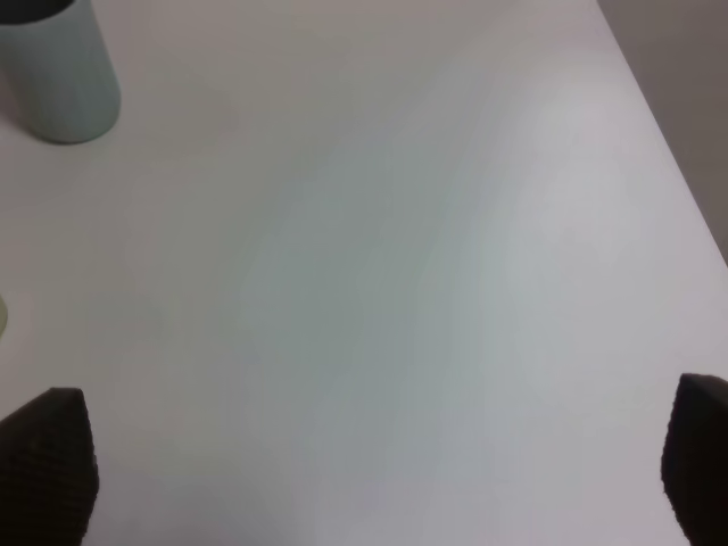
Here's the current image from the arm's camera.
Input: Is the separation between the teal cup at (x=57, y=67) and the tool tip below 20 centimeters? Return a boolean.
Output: False
